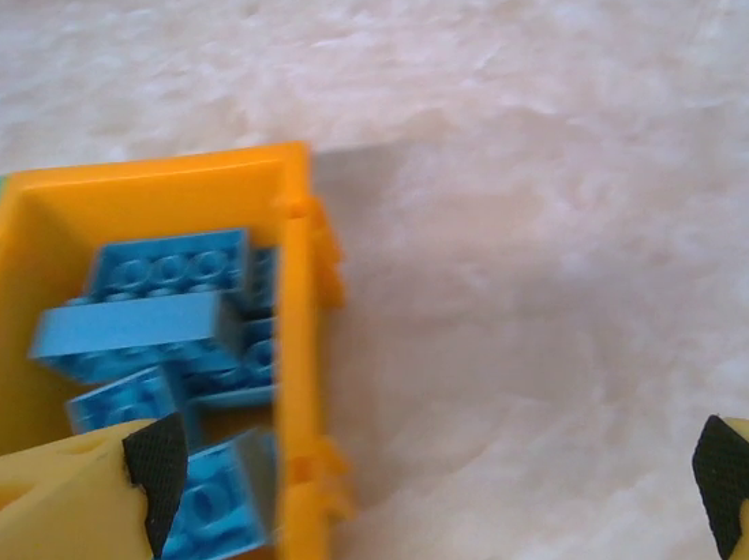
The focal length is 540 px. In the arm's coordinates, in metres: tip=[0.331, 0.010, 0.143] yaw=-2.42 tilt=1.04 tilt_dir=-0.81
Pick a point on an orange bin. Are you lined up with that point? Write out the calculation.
Orange bin: at (60, 214)
Spot straight below the gripper: (461, 529)
Offset right in the image ≈ -0.155 m
Offset up in the image ≈ 0.107 m
Image right, in the arm's axes = (cos(yaw), sin(yaw)) = (cos(-2.42), sin(-2.42)) = (-0.751, -0.661)
Image up, in the arm's axes = (-sin(yaw), cos(yaw)) = (0.661, -0.751)
Move = offset right × image right + offset up × image up = -0.155 × (-0.751, -0.661) + 0.107 × (0.661, -0.751) = (0.187, 0.022) m
New position = tip + move = (0.331, 0.010) + (0.187, 0.022) = (0.518, 0.032) m
Distance to move = √(0.187² + 0.022²) = 0.188 m
Lined up (within 0.02 m)? 0.188 ≥ 0.02, so no
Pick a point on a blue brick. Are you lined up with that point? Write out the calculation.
Blue brick: at (212, 259)
Spot straight below the gripper: (461, 529)
Offset right in the image ≈ -0.100 m
Offset up in the image ≈ 0.098 m
Image right, in the arm's axes = (cos(yaw), sin(yaw)) = (cos(-2.42), sin(-2.42)) = (-0.751, -0.661)
Image up, in the arm's axes = (-sin(yaw), cos(yaw)) = (0.661, -0.751)
Move = offset right × image right + offset up × image up = -0.100 × (-0.751, -0.661) + 0.098 × (0.661, -0.751) = (0.140, -0.007) m
New position = tip + move = (0.331, 0.010) + (0.140, -0.007) = (0.471, 0.003) m
Distance to move = √(0.140² + (-0.007)²) = 0.140 m
Lined up (within 0.02 m)? 0.140 ≥ 0.02, so no
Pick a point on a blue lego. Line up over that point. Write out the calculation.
Blue lego: at (97, 344)
Spot straight below the gripper: (461, 529)
Offset right in the image ≈ -0.125 m
Offset up in the image ≈ 0.053 m
Image right, in the arm's axes = (cos(yaw), sin(yaw)) = (cos(-2.42), sin(-2.42)) = (-0.751, -0.661)
Image up, in the arm's axes = (-sin(yaw), cos(yaw)) = (0.661, -0.751)
Move = offset right × image right + offset up × image up = -0.125 × (-0.751, -0.661) + 0.053 × (0.661, -0.751) = (0.129, 0.043) m
New position = tip + move = (0.331, 0.010) + (0.129, 0.043) = (0.460, 0.053) m
Distance to move = √(0.129² + 0.043²) = 0.136 m
Lined up before moving (within 0.02 m)? 0.136 ≥ 0.02, so no
